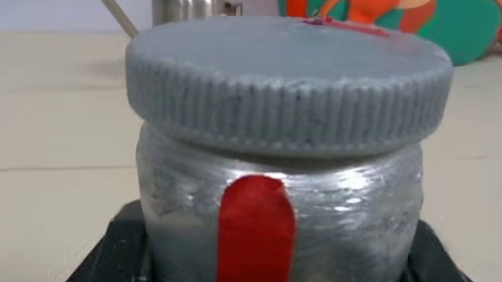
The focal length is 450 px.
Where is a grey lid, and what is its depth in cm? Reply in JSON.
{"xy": [265, 85], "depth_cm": 5.3}
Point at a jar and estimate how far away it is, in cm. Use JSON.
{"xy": [321, 108], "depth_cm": 5.3}
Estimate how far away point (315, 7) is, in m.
0.458
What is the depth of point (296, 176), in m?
0.056
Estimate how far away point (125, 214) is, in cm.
7.6
